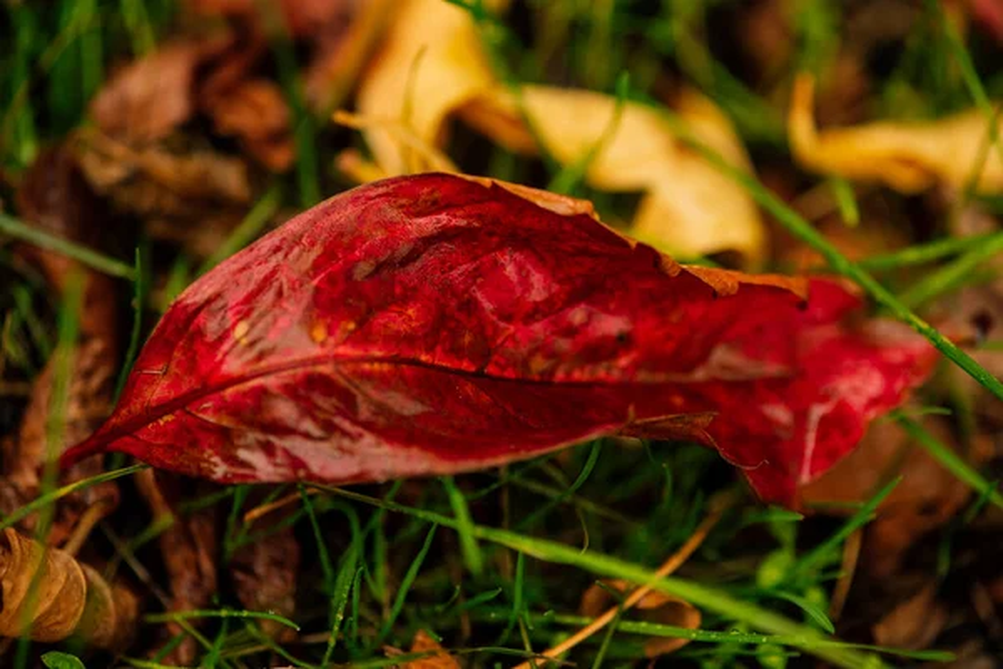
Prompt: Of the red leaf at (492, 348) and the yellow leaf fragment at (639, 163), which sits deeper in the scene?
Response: The yellow leaf fragment.

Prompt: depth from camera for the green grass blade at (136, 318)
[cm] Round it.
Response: Around 14 cm.

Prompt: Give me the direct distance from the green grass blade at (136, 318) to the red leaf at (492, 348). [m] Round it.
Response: Around 0.04 m.

